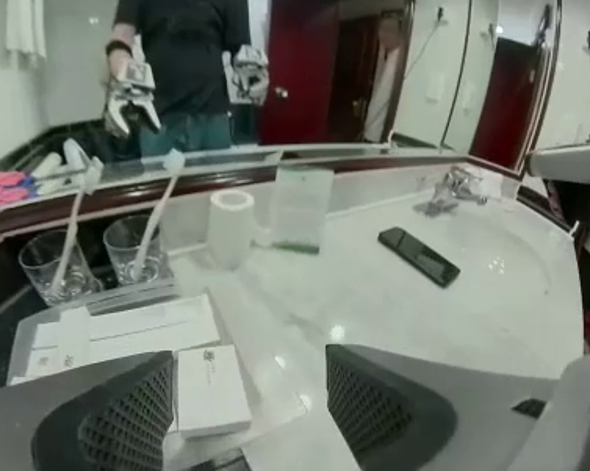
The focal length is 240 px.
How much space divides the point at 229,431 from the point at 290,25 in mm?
1967

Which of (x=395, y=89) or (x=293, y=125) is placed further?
(x=293, y=125)

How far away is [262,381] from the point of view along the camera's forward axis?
8.82 inches

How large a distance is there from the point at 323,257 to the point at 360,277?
72 millimetres

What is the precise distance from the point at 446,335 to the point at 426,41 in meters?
1.614

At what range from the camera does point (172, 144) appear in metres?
0.808

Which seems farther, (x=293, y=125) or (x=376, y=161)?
(x=293, y=125)

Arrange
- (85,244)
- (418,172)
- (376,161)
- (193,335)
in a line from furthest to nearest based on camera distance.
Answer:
1. (418,172)
2. (376,161)
3. (85,244)
4. (193,335)

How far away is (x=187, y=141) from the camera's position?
2.743ft

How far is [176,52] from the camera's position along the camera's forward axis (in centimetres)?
63.2

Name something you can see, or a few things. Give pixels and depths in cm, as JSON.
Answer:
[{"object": "packet", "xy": [207, 387], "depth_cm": 16.0}]

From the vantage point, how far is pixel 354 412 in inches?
2.74

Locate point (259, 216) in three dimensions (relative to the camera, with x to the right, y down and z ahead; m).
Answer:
(-0.062, -0.033, 0.407)

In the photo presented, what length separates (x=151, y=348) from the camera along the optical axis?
173mm

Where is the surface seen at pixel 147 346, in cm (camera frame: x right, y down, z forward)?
(-12.8, 10.2, 17.4)

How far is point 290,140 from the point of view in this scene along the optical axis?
1832 millimetres

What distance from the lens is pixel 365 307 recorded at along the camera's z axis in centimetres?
33.8

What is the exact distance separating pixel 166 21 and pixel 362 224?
908 millimetres
